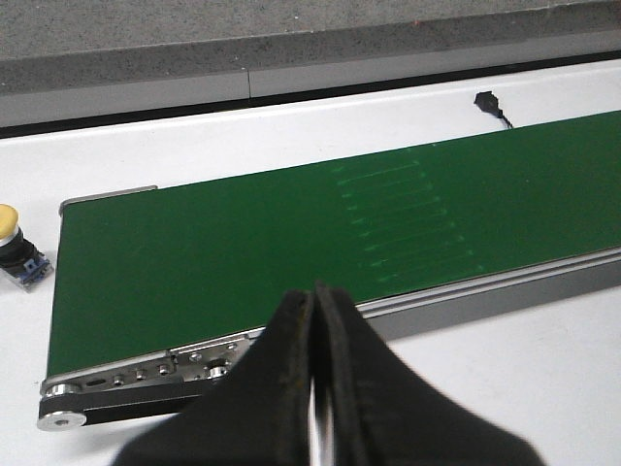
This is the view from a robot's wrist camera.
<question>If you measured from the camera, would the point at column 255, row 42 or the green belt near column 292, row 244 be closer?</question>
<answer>The green belt near column 292, row 244</answer>
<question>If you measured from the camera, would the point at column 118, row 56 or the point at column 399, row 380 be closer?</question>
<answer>The point at column 399, row 380</answer>
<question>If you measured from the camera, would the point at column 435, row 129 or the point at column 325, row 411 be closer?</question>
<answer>The point at column 325, row 411</answer>
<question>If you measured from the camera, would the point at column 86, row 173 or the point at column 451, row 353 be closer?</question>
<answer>The point at column 451, row 353</answer>
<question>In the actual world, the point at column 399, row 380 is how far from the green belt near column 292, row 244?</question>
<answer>12.1 inches</answer>
